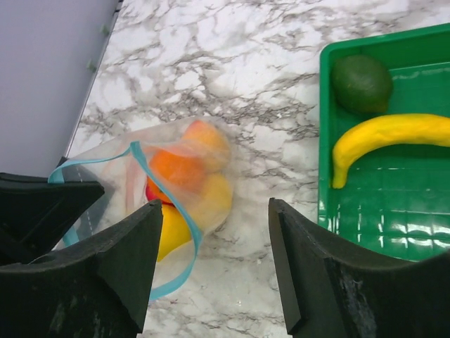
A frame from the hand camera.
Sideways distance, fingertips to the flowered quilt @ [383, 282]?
Not in the image

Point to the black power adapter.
Can't see any black power adapter

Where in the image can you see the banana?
[390, 135]

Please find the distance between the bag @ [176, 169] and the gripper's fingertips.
189 mm

